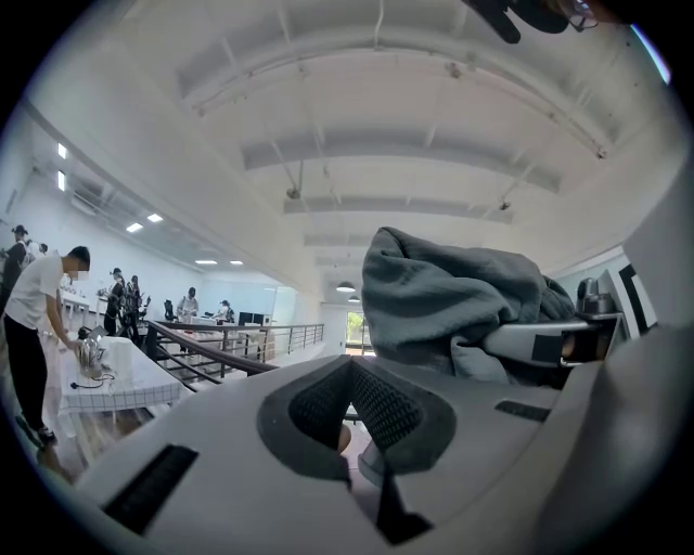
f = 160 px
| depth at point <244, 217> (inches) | 95.4 |
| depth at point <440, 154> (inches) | 71.6 |
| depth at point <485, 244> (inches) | 170.1 |
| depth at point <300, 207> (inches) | 137.4 |
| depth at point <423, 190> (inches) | 112.0 |
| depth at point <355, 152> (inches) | 76.4 |
